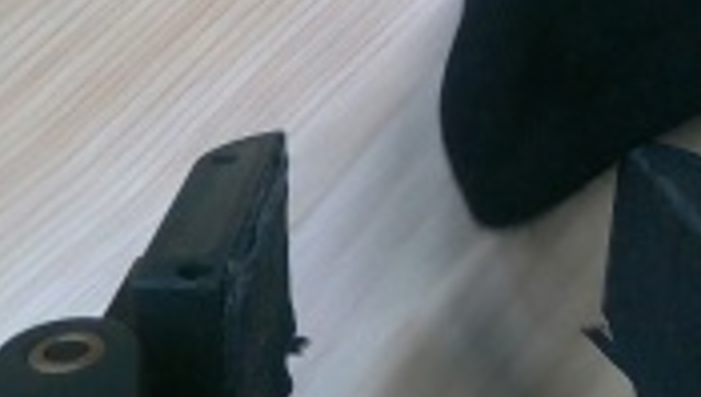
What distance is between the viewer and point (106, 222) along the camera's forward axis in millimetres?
148

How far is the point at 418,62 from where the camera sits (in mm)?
148

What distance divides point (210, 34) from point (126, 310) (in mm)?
89

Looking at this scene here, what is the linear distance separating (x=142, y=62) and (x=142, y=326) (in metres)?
0.092

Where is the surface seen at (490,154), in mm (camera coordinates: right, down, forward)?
(21, -7, 131)

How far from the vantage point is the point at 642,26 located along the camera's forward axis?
13.0 centimetres

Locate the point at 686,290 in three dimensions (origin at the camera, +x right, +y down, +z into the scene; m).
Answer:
(0.033, 0.009, 0.084)

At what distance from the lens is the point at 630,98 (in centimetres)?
12.2

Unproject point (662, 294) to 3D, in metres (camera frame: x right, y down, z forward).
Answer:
(0.032, 0.010, 0.089)

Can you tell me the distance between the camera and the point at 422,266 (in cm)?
13.5

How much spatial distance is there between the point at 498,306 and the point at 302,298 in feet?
0.100

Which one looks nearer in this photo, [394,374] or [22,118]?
[394,374]

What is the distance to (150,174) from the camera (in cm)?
15.0

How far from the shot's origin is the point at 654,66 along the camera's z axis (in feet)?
0.408

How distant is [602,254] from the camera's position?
0.130 m

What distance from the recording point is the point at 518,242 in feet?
0.438

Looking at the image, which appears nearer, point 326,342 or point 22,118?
point 326,342

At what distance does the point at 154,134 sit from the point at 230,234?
74 mm

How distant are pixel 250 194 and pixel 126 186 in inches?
2.52

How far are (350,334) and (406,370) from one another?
1.0cm
